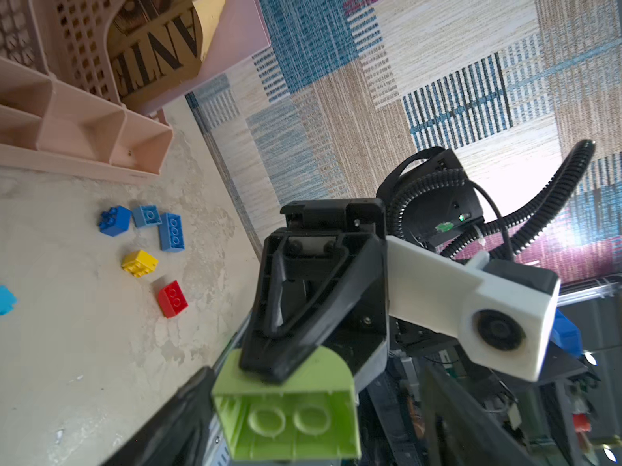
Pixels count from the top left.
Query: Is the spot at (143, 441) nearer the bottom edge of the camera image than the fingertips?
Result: Yes.
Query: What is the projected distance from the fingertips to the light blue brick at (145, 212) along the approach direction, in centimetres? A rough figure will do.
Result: Moving straight along its axis, the tool tip reaches the level of the light blue brick at (145, 212) after 33 centimetres.
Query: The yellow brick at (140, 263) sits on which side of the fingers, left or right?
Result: Compared with the jaws, the yellow brick at (140, 263) is off to the left.
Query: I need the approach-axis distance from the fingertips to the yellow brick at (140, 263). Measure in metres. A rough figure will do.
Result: In the gripper's forward direction, the gap from the tips to the yellow brick at (140, 263) measures 0.26 metres.
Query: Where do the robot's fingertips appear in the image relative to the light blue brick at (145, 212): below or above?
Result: In the image, the robot's fingertips are below the light blue brick at (145, 212).
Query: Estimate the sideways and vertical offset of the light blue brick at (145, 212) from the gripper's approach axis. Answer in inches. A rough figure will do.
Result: To center the light blue brick at (145, 212) on the tool axis, the gripper moves 11 inches left and 3 inches down.
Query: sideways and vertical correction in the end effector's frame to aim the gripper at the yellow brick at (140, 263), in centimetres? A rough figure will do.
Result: The sideways and vertical offset from the gripper's axis to the yellow brick at (140, 263) is 27 centimetres left and 13 centimetres down.
